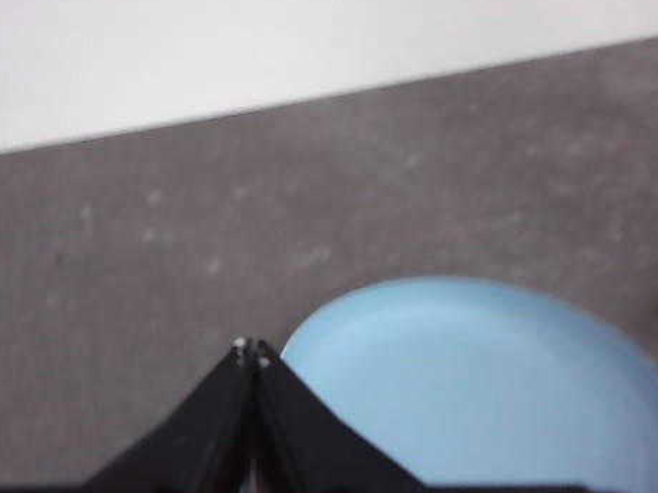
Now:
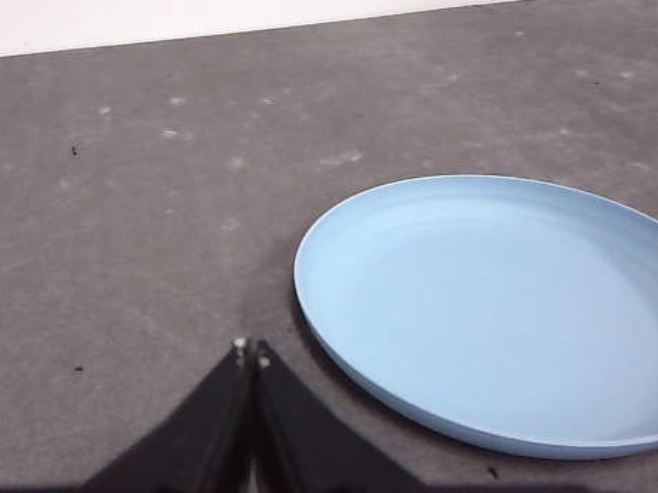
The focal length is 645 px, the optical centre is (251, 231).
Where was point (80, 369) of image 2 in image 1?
out of view
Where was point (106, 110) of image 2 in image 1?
[87, 211]
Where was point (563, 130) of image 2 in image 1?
[515, 215]
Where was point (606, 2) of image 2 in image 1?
[553, 68]
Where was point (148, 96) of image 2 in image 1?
[127, 193]
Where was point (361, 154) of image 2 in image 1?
[330, 251]
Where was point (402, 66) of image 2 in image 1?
[365, 149]
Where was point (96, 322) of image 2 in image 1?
[89, 454]
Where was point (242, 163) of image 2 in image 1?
[219, 266]
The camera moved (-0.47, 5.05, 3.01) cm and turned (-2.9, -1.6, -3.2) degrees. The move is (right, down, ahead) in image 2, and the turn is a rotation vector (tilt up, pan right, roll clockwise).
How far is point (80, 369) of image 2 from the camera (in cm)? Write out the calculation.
In image 1: out of view, so can't triangulate
Depth ≈ 29.4 cm
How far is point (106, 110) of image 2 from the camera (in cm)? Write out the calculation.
In image 1: (87, 211)
Lens distortion: small
With the camera's turn undone = (87, 211) rotated by (2.9, 1.6, 3.2) degrees = (108, 170)
Shift in y = 170 - 110 = 60 px
Pixels from centre = 170 - 231 = -61 px
Depth = (focal length · move down - pixels from centre · move ahead) / shift = (645 · 5.05 - (-61) · 3.01) / 60 = (3257.25 - (-183.61)) / 60 = 3440.86 / 60 = 57.3 cm
